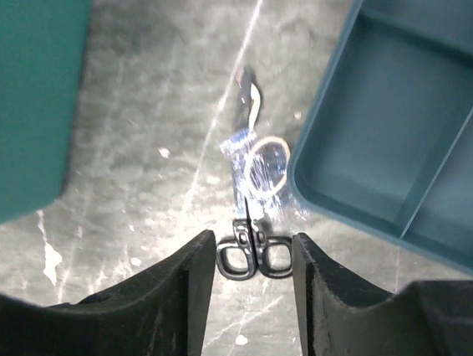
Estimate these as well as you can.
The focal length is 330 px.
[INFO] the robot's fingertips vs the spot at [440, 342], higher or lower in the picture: Higher.
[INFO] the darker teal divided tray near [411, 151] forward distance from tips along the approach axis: 0.070 meters.
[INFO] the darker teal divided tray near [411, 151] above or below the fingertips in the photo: Above.
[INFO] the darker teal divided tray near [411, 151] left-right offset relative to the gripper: Right by 0.093 meters.
